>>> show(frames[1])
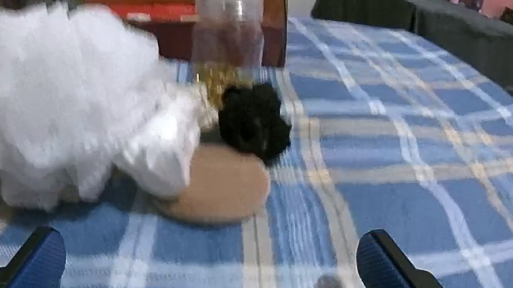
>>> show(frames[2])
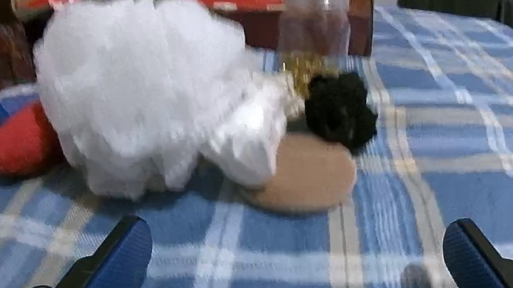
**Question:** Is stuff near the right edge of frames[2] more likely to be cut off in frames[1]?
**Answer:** No.

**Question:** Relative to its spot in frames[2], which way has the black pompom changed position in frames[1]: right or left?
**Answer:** Left.

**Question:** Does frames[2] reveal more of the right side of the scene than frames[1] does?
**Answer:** No.

